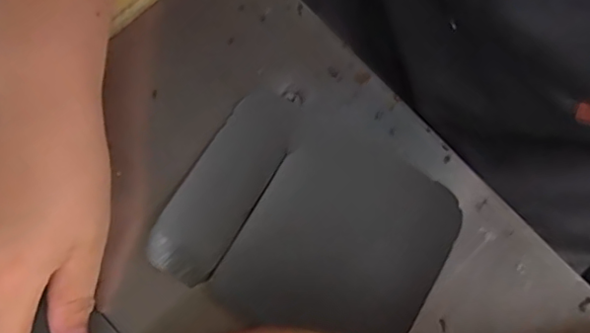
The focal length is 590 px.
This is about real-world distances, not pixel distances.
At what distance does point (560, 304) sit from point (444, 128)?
21.7 centimetres

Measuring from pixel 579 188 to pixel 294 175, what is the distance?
265 millimetres

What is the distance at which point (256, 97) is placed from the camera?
0.30 m

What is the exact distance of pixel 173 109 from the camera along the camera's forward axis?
30.6cm

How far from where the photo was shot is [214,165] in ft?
0.97

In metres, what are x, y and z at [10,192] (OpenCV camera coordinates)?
(-0.113, 0.010, 0.233)

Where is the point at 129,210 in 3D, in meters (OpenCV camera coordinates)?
(-0.083, 0.022, 0.296)

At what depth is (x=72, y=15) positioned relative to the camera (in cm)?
25.7

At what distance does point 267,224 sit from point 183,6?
0.13 meters

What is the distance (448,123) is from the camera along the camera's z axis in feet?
1.55

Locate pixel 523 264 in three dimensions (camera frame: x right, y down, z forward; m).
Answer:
(0.112, 0.048, 0.288)

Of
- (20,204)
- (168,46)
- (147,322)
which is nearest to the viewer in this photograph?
(20,204)

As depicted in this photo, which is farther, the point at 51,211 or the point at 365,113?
the point at 365,113

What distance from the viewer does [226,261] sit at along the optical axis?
28.7 cm

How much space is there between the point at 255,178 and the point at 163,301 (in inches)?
2.95

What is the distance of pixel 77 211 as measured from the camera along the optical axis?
24.9cm

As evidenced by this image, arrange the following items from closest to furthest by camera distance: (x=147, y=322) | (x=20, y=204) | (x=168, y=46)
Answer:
(x=20, y=204), (x=147, y=322), (x=168, y=46)

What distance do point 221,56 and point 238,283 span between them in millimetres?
119

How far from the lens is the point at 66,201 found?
0.799 feet

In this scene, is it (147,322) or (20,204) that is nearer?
(20,204)

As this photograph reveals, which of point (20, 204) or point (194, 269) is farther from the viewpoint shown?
point (194, 269)

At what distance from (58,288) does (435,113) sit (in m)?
0.33

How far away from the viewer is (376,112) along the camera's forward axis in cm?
30.4
